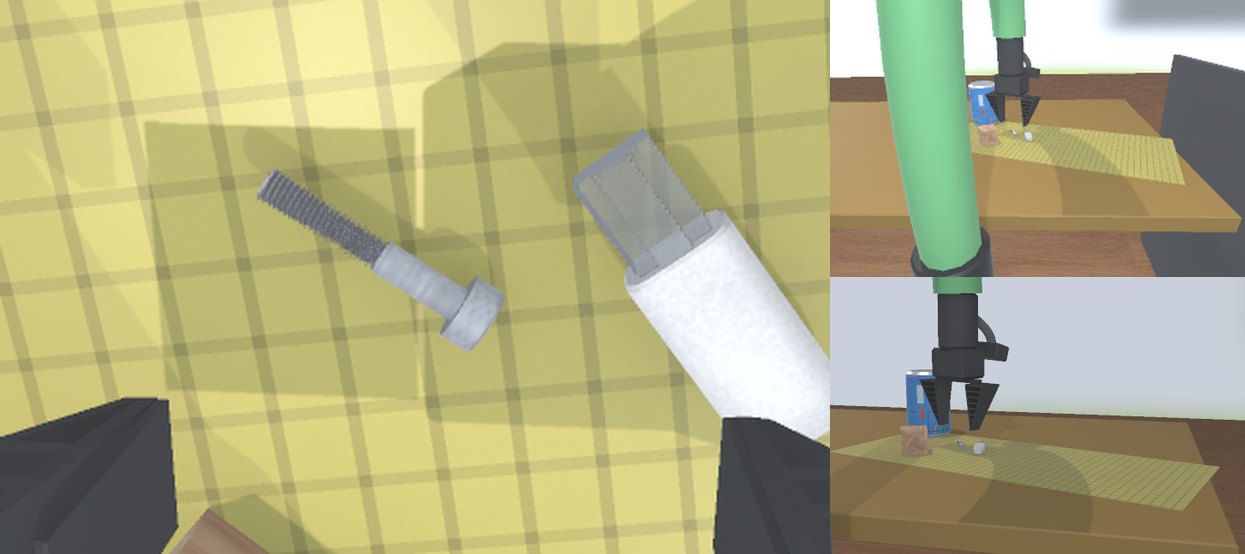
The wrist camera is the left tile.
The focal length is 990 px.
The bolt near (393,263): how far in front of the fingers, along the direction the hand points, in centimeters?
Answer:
2.8 cm
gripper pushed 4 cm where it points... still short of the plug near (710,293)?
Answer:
no
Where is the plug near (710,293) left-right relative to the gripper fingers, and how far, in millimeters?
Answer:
right by 32 mm
